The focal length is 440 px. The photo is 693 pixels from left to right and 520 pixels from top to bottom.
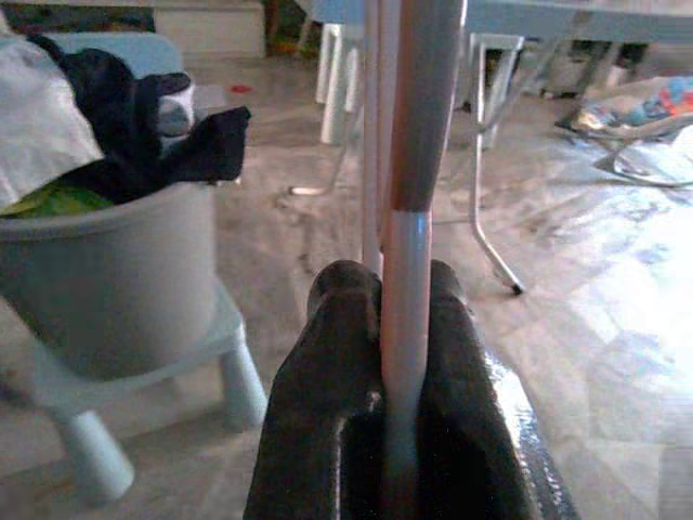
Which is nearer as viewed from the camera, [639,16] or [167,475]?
[639,16]

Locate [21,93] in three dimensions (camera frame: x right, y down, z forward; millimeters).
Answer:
(-284, -142, 381)

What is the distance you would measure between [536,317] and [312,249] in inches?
25.32

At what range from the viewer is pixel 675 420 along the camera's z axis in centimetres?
97.8

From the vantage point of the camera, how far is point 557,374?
104.1 cm

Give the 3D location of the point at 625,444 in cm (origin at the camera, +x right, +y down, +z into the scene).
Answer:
(57.8, 39.2, 92.2)

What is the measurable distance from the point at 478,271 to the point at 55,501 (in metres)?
1.097

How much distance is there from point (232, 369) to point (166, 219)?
39.6cm

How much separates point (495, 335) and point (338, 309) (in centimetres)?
111.8

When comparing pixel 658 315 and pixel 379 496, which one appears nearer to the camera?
pixel 379 496

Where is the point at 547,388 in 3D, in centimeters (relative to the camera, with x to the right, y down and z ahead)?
(45.1, 29.8, 100.6)

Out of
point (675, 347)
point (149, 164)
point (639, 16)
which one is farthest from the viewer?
point (675, 347)

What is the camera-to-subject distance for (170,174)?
0.452 meters

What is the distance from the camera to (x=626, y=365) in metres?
1.082

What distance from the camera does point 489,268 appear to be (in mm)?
1304

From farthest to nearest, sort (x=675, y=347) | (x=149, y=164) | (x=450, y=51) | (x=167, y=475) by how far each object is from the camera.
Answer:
(x=675, y=347) > (x=167, y=475) > (x=149, y=164) > (x=450, y=51)

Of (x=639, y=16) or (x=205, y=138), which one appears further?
(x=639, y=16)

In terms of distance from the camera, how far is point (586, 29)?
0.625 meters

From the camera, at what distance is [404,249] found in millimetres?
64

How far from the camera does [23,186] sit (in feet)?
1.246

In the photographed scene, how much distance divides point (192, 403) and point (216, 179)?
607 millimetres

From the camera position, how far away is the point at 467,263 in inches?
51.41

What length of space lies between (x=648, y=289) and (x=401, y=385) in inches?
60.12
